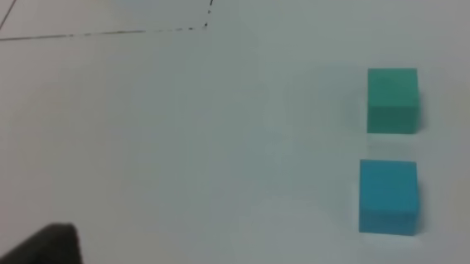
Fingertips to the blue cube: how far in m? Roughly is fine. 0.26 m
